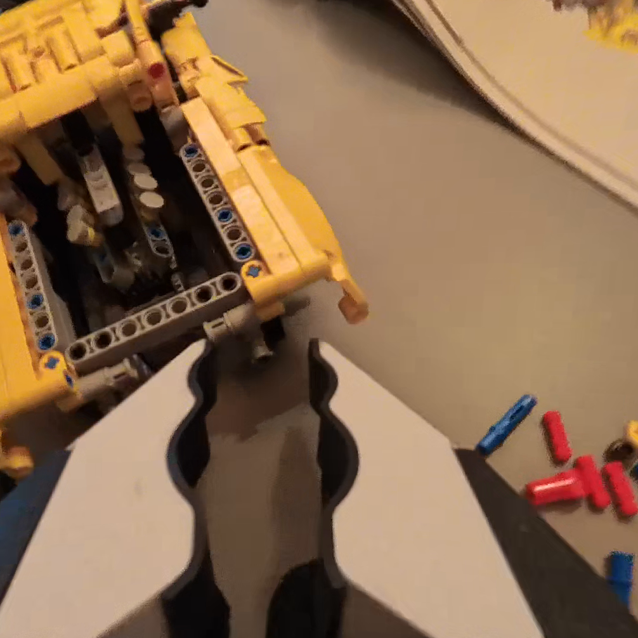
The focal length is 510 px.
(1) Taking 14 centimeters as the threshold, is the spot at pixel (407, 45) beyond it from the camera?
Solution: Yes.
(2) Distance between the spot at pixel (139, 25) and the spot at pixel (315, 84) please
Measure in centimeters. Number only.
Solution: 10.3
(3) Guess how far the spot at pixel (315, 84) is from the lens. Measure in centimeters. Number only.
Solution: 26.0
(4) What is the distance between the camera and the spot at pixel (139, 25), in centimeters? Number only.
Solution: 17.4
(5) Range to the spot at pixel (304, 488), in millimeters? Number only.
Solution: 160
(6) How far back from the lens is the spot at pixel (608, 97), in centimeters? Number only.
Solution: 23.6
